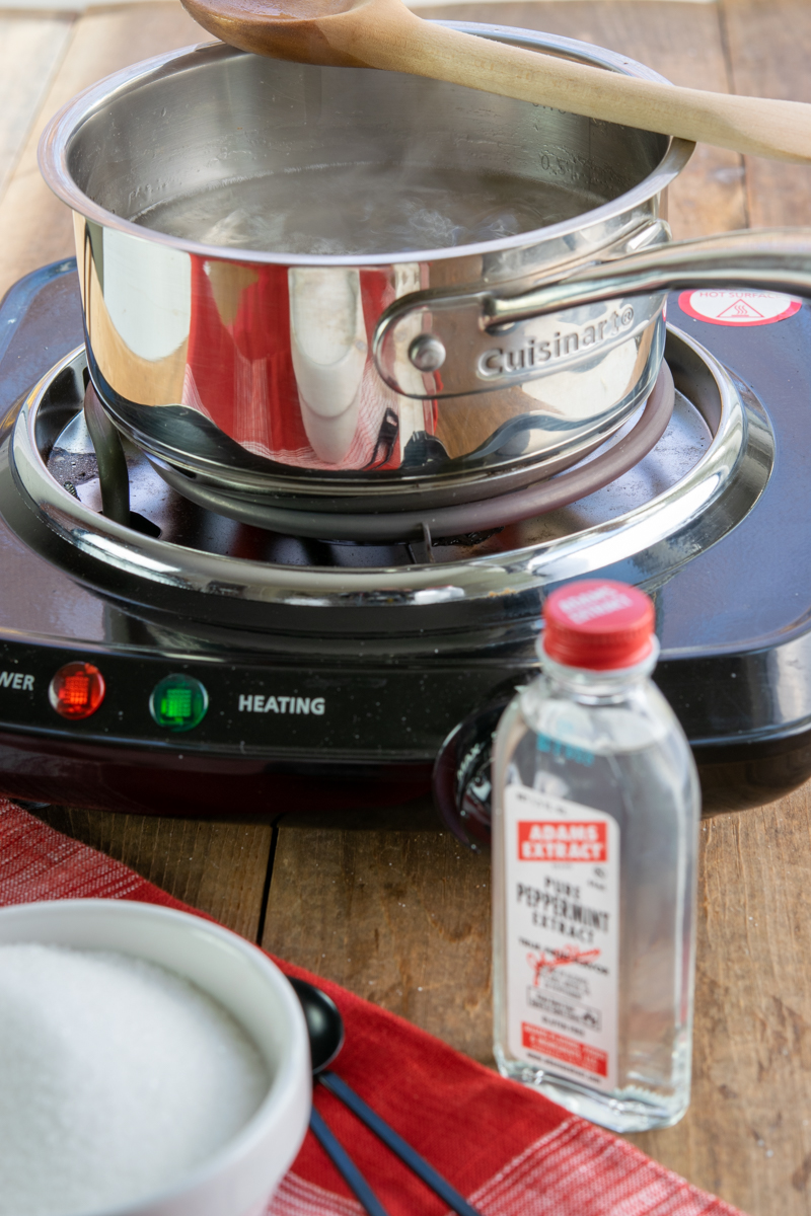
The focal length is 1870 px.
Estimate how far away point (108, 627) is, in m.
0.484
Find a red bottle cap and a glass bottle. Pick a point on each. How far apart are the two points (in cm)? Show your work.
Red bottle cap: pixel (598, 625), depth ≈ 38.3 cm
Glass bottle: pixel (595, 871), depth ≈ 40.8 cm
Difference in the image plane ≈ 5.4 cm
Depth difference = 40.8 - 38.3 = 2.5 cm
Straight-line distance = sqrt(difference in the image plane^2 + depth difference^2) = sqrt(5.4^2 + 2.5^2) = 6.0 cm
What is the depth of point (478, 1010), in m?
0.463
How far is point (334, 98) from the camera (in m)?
0.578
